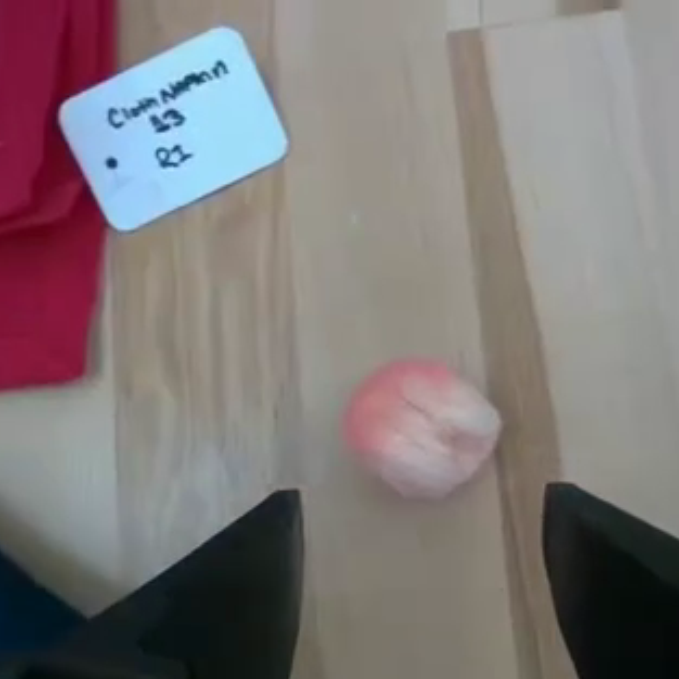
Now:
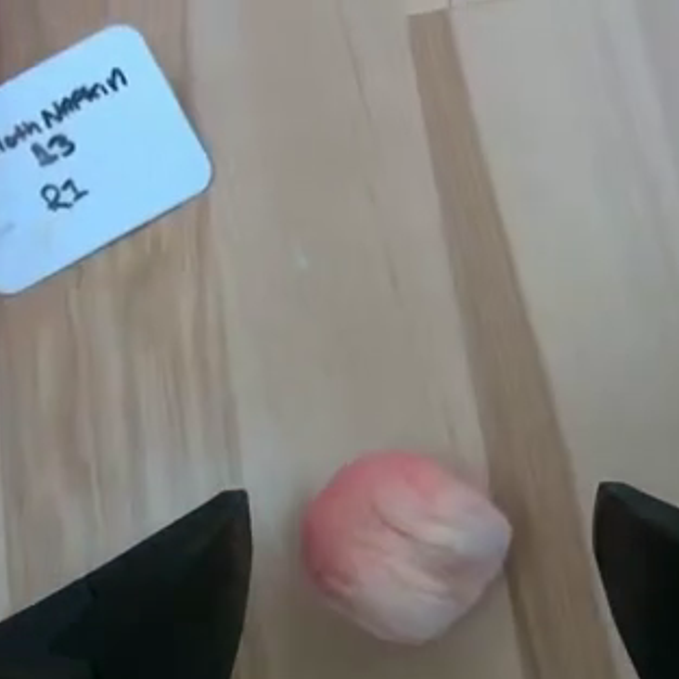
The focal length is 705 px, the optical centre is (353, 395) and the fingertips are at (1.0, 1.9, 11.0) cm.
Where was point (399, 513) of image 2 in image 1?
[420, 401]
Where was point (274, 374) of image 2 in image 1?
[328, 301]
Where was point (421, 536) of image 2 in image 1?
[435, 418]
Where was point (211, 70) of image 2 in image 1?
[293, 65]
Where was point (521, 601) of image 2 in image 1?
[505, 475]
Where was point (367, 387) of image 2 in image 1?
[399, 316]
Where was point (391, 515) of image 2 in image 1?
[413, 403]
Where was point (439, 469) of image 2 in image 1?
[450, 376]
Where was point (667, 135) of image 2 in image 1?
[646, 142]
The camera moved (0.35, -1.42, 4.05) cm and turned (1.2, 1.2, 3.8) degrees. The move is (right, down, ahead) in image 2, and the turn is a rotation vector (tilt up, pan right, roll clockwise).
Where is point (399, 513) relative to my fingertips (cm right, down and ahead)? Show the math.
Same point in image 1: (420, 401)
Lens distortion: small
Corrected for the turn = (420, 401) rotated by (-1.2, -1.2, -3.8) degrees = (406, 412)
Disparity in y = 412 - 513 = -101 px
Pixels from centre = 412 - 395 = 17 px
Depth = (focal length × move down - pixels from centre × move ahead) / disparity = (705 × (-1.42) - 17 × 4.05) / (-101) = (-1001.1 - 68.85) / (-101) = -1069.95 / (-101) = 10.6 cm
Right of the camera = (x - centre x) × depth / focal length = (399 - 353) × 10.6 / 705 = 0.7 cm
Down from the camera = (y - centre y) × depth / focal length = (513 - 395) × 10.6 / 705 = 1.8 cm
Offset = (right, down, depth) - fingertips = (0.7, 1.8, 10.6) - (1.0, 1.9, 11.0) = (-0.3, -0.1, -0.4) cm
Would closing now pinch that exact spot? yes
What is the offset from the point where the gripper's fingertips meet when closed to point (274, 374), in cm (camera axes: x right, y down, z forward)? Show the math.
Same point in image 1: (328, 301)
Lens distortion: small
Corrected for the turn = (328, 301) rotated by (-1.2, -1.2, -3.8) degrees = (308, 318)
Disparity in y = 318 - 374 = -56 px
Pixels from centre = 318 - 395 = -77 px
Depth = (focal length × move down - pixels from centre × move ahead) / disparity = (705 × (-1.42) - (-77) × 4.05) / (-56) = (-1001.1 - (-311.85)) / (-56) = -689.25 / (-56) = 12.3 cm
Right of the camera = (x - centre x) × depth / focal length = (274 - 353) × 12.3 / 705 = -1.4 cm
Down from the camera = (y - centre y) × depth / focal length = (374 - 395) × 12.3 / 705 = -0.4 cm
Offset = (right, down, depth) - fingertips = (-1.4, -0.4, 12.3) - (1.0, 1.9, 11.0) = (-2.4, -2.3, 1.3) cm
Would closing now pinch that exact spot? no
